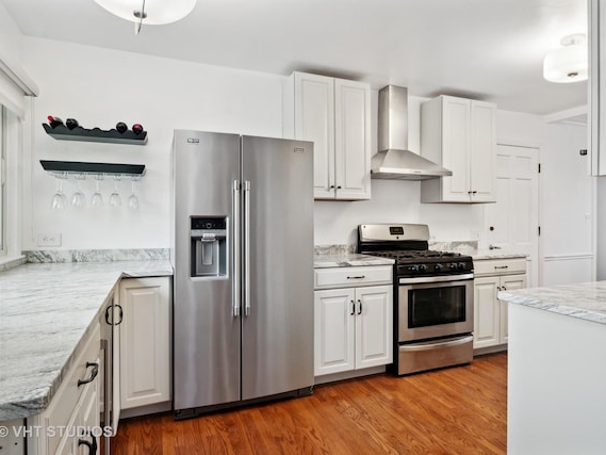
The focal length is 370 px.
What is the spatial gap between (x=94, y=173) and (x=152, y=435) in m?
1.71

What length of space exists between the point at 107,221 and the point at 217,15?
1601 mm

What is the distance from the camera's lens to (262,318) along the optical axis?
245 centimetres

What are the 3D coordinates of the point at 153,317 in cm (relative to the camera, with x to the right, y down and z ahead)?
(-91, 55, 228)

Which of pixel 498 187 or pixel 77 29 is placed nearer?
pixel 77 29

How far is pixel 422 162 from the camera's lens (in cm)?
337

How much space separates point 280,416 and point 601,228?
5.07 meters

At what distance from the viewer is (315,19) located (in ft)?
7.71

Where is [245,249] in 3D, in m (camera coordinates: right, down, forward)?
(-0.37, 0.14, 2.39)

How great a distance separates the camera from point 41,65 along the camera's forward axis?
2586 millimetres

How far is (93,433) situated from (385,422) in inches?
65.3

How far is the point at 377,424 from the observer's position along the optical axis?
227cm

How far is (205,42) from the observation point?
2.64 metres

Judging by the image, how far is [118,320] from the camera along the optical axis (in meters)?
2.12

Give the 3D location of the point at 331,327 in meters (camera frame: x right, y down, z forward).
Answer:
(0.21, 0.74, 2.77)

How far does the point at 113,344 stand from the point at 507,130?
432cm

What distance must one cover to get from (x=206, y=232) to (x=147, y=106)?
1217 mm

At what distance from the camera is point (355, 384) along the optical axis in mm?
2867

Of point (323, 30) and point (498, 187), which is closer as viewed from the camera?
point (323, 30)

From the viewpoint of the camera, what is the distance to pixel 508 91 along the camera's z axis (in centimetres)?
361

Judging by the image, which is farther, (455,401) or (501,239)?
(501,239)

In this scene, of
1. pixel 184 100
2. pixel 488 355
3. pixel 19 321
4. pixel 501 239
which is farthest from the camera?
pixel 501 239

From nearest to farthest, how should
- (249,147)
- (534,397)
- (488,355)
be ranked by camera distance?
(534,397) < (249,147) < (488,355)
